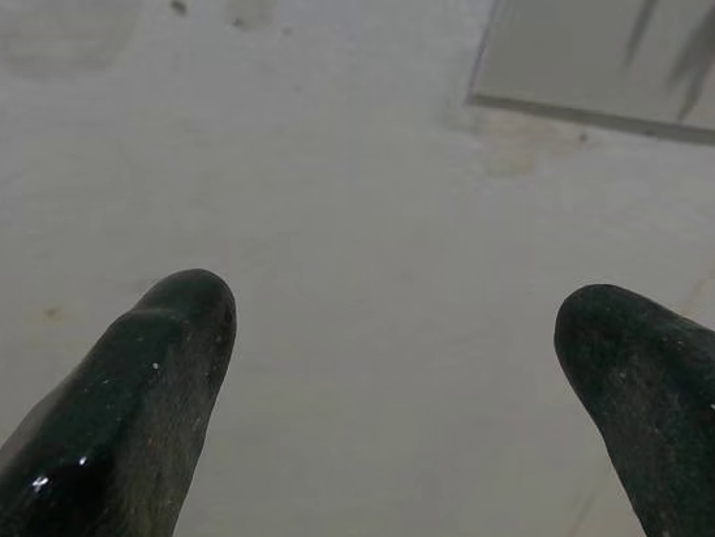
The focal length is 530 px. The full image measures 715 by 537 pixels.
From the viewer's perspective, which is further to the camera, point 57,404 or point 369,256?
point 369,256

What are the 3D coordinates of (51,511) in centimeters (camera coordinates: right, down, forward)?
(-3.1, 2.4, 5.3)

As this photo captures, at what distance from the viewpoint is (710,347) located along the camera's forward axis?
0.073 metres

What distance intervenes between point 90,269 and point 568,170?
14.96 inches

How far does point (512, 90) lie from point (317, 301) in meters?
0.222

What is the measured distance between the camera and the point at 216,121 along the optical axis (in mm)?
356

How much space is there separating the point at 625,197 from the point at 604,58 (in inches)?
5.02

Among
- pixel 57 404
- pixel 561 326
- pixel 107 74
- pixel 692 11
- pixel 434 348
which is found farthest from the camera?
pixel 434 348

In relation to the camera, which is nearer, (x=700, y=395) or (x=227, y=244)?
(x=700, y=395)

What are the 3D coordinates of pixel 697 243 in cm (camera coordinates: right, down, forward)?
(32.5, -2.4, 49.9)

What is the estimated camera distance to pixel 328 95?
14.28 inches

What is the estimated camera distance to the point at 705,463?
0.211ft

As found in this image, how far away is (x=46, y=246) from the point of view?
1.230ft

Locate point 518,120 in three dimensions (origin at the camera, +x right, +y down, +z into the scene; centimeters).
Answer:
(12.3, -11.3, 39.9)

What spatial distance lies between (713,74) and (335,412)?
1.388 ft

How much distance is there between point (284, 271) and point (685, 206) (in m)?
0.364

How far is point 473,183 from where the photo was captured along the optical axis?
417 millimetres

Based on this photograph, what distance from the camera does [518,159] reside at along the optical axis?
0.415 meters

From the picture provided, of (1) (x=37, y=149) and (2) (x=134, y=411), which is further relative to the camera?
(1) (x=37, y=149)

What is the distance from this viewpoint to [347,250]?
1.385ft

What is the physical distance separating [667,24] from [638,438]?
40.6 cm

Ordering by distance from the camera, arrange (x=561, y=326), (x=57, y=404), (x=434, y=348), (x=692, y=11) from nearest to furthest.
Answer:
(x=57, y=404) < (x=561, y=326) < (x=692, y=11) < (x=434, y=348)

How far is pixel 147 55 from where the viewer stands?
0.328m
